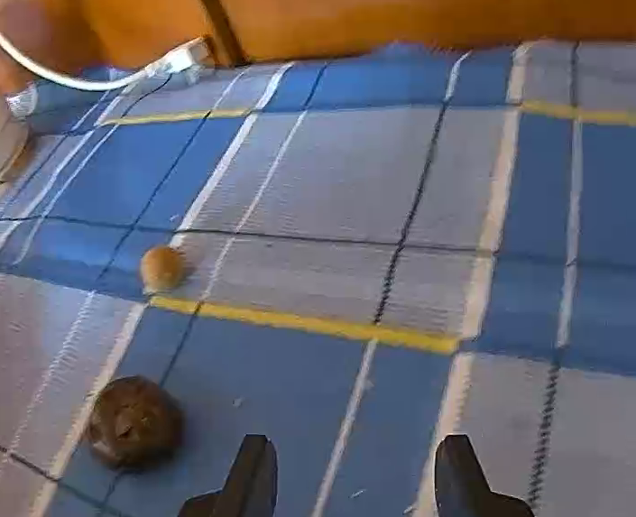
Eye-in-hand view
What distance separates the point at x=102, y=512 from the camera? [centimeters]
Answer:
Somewhere near 21.4 centimeters.
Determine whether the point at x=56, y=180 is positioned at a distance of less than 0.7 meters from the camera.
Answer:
yes
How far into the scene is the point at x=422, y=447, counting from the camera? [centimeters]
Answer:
The point at x=422, y=447 sits about 19.4 centimeters away.
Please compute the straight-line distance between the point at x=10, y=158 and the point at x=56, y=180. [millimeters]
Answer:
84 millimeters
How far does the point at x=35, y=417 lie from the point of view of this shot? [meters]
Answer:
About 0.260 meters from the camera.
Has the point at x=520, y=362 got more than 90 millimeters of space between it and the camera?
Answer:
yes
